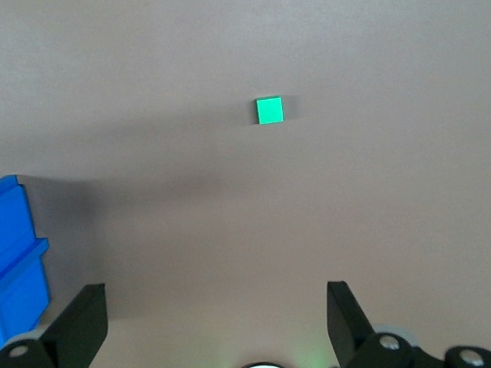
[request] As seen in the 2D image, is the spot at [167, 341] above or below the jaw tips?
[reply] Below.
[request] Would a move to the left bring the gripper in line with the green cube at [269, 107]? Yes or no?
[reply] No.
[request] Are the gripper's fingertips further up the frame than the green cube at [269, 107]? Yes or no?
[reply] No.
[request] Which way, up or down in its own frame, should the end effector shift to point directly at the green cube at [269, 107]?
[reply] Up.
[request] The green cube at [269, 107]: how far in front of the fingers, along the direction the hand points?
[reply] About 398 mm.
